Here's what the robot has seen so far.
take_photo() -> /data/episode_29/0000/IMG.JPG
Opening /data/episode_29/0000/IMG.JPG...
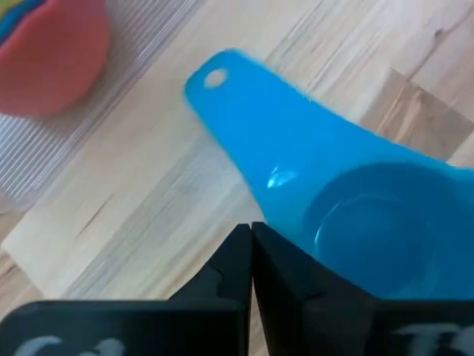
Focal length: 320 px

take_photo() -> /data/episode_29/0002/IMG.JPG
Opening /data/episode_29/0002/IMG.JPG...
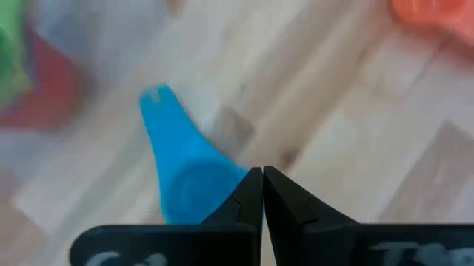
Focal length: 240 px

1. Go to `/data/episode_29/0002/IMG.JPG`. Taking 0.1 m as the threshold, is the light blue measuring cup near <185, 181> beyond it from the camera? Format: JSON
{"value": true}
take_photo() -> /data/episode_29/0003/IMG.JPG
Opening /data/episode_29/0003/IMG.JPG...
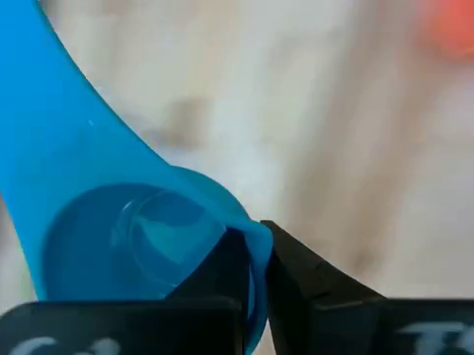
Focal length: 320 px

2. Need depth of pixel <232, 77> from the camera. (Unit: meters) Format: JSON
{"value_m": 0.275}
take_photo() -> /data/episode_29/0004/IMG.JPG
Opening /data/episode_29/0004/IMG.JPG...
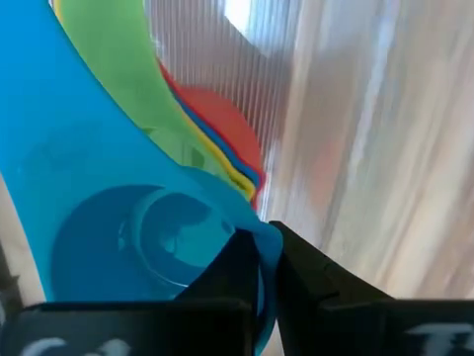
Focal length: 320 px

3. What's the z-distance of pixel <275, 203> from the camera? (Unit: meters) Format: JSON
{"value_m": 0.201}
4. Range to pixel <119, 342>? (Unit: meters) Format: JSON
{"value_m": 0.036}
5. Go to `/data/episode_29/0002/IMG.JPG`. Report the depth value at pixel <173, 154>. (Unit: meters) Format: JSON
{"value_m": 0.202}
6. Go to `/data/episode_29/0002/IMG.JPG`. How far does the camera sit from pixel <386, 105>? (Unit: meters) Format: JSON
{"value_m": 0.221}
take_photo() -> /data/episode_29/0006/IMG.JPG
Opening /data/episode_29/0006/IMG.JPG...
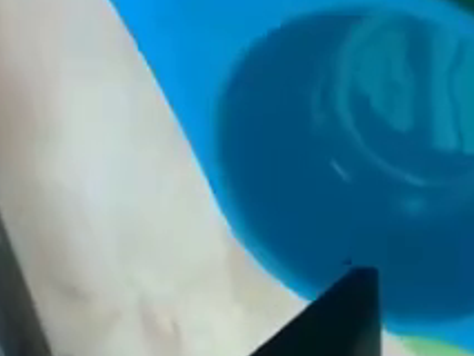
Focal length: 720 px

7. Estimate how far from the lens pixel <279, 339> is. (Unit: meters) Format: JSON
{"value_m": 0.080}
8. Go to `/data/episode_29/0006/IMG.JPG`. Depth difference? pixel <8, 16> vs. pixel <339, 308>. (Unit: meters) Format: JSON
{"value_m": 0.149}
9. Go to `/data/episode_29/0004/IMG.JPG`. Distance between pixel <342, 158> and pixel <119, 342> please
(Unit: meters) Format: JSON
{"value_m": 0.164}
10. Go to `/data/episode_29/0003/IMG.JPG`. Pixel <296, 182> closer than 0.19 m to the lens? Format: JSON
{"value": false}
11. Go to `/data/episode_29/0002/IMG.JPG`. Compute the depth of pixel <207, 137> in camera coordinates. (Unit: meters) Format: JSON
{"value_m": 0.216}
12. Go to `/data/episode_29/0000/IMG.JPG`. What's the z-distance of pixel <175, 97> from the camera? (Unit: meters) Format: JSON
{"value_m": 0.153}
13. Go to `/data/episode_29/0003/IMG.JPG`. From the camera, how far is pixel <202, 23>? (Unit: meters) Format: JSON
{"value_m": 0.282}
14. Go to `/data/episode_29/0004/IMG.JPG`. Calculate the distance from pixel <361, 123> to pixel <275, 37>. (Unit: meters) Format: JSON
{"value_m": 0.063}
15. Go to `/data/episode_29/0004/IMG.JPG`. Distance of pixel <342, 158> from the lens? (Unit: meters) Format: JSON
{"value_m": 0.180}
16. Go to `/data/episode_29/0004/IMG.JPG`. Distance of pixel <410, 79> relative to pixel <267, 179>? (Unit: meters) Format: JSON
{"value_m": 0.090}
